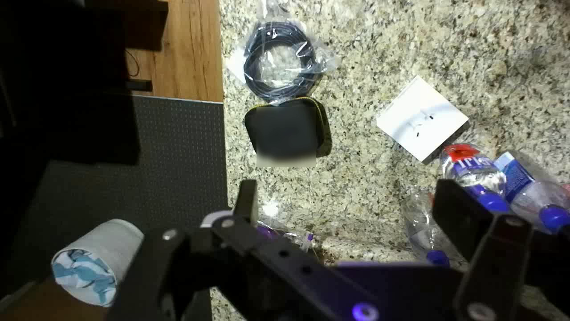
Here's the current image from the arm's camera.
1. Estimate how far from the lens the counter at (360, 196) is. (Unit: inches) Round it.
26 in
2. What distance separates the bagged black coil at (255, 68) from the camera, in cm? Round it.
61 cm
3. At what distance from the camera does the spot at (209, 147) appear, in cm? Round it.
170 cm
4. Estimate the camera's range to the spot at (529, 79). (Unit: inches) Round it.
20 in
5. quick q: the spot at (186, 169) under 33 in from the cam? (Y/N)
N
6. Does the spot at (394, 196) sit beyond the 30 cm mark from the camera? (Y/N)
Y
